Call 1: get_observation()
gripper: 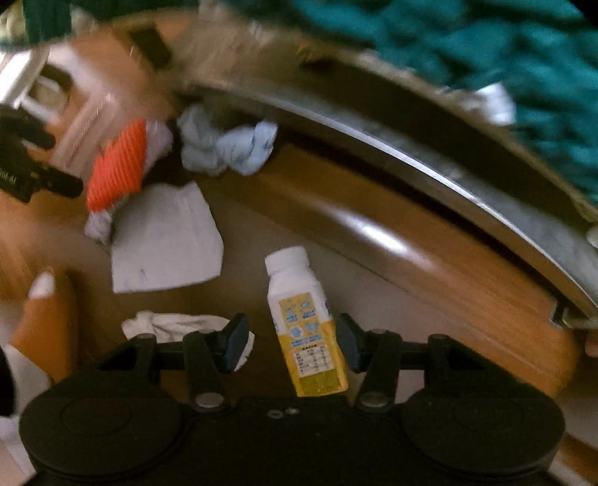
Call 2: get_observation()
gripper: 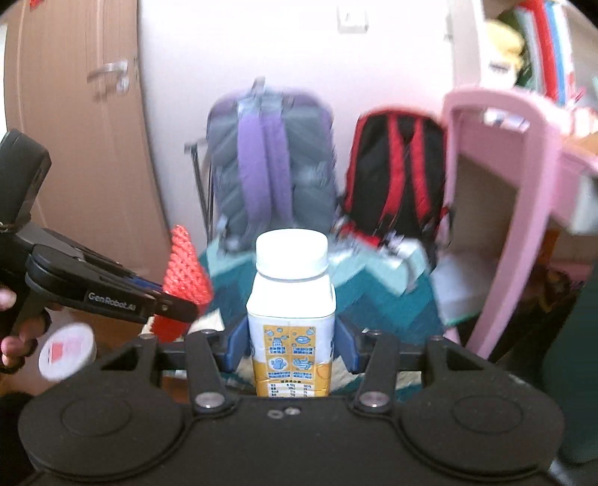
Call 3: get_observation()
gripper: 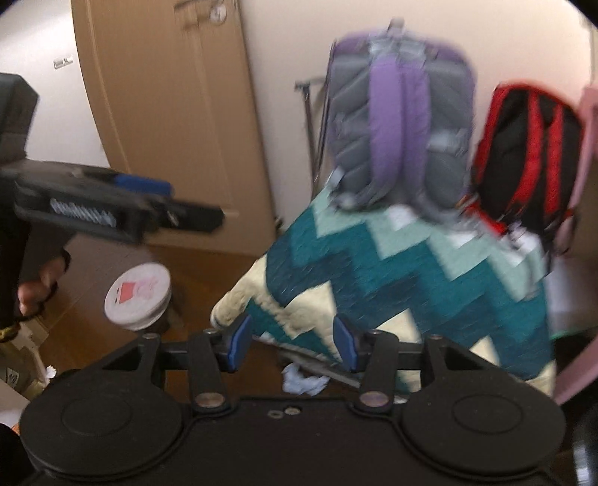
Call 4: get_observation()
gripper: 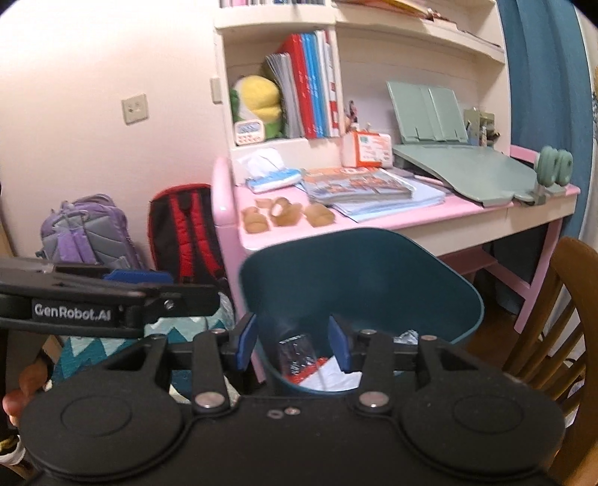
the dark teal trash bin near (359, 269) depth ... 38.6 centimetres
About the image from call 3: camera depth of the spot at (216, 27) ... 57.3 centimetres
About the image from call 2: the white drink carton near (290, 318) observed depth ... 11.2 centimetres
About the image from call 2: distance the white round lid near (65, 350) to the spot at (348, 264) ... 96.6 centimetres
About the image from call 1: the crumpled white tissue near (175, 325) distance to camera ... 26.5 centimetres
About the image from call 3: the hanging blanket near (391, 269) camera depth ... 49.3 centimetres
